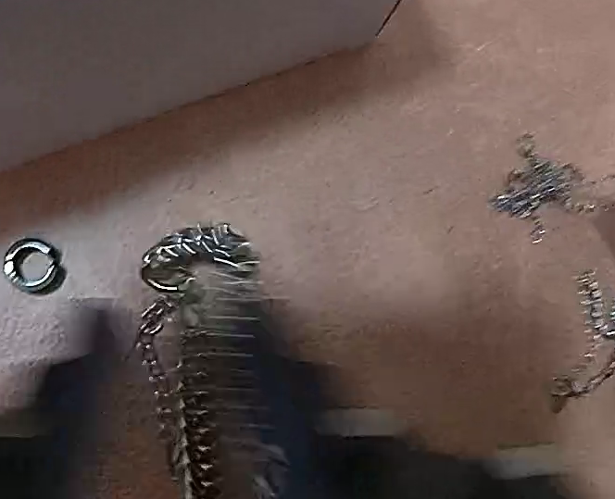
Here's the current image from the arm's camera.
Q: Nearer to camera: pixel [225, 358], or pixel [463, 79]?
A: pixel [225, 358]
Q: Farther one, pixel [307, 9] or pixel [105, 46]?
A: pixel [307, 9]
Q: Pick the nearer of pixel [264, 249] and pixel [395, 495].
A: pixel [395, 495]
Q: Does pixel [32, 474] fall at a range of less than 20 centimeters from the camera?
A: Yes.
